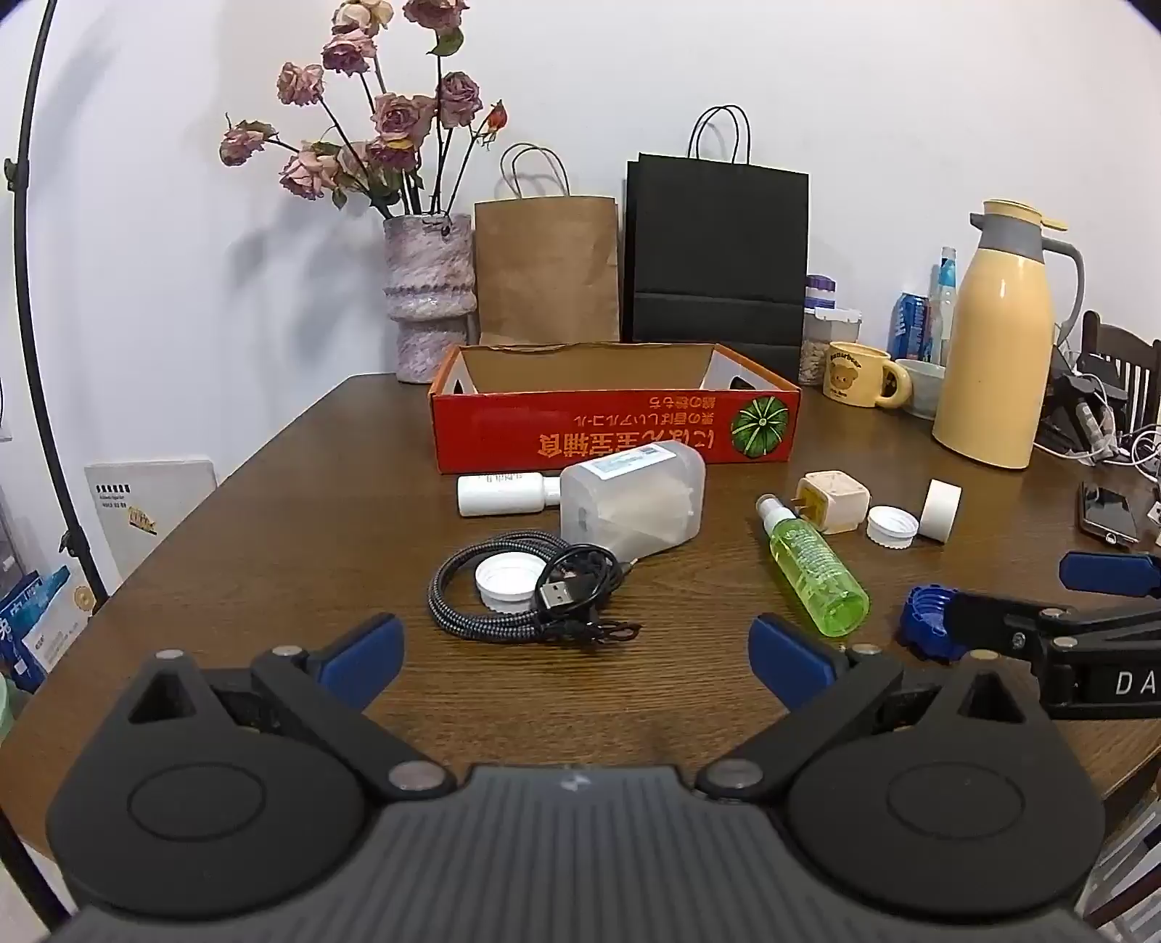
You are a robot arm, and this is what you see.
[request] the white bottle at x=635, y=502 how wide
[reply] I'd estimate 9.2 centimetres.
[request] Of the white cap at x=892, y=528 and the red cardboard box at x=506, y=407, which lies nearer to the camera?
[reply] The white cap, I think.
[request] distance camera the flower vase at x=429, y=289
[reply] It's roughly 67.3 centimetres from the lens.
